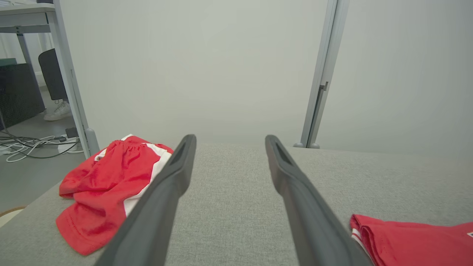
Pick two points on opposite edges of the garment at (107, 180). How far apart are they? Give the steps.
True size: about 23.3 cm
Endpoints: (65, 239), (139, 138)
Apparent size = sqrt((139 - 65)^2 + (239 - 138)^2) = 125 px
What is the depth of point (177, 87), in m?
0.723
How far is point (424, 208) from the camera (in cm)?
27.9
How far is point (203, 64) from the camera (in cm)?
68.1
